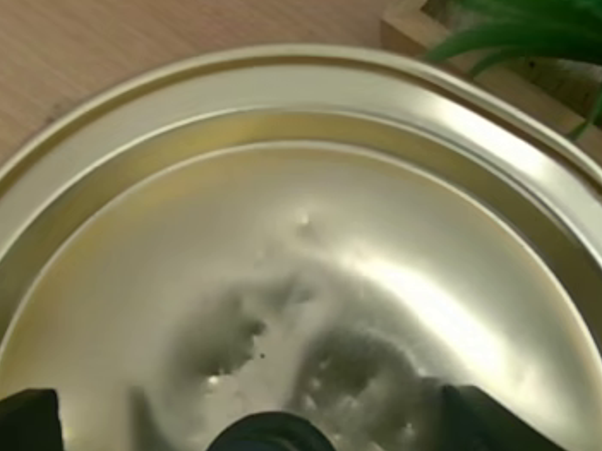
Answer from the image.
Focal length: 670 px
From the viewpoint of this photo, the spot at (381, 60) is 134 mm away.
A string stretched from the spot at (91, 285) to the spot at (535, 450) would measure 96 mm.
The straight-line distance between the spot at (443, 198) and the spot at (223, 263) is 46 mm.
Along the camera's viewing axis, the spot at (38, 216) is 141 mm out.
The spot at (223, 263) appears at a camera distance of 137 mm.
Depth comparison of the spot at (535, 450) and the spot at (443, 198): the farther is the spot at (443, 198).
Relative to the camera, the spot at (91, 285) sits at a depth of 142 mm.
